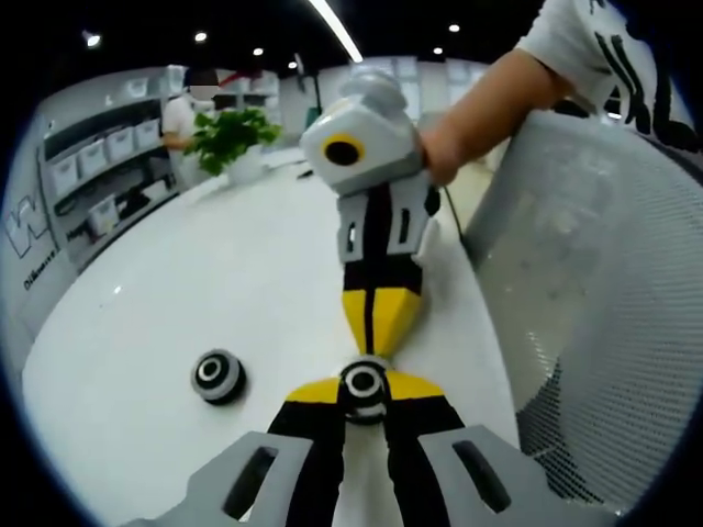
[INFO] depth to the wheel at (218, 377) (millimeters): 124
[INFO] point (435, 92) depth (millimeters): 3761
[INFO] measured depth of point (199, 181) (millimeters): 1063
[INFO] camera range to point (334, 141) (millimeters): 132
[INFO] depth at point (346, 293) (millimeters): 162
[INFO] point (203, 124) range from camera (millimeters): 560
[INFO] greater camera distance (point (494, 289), point (272, 342)): point (494, 289)
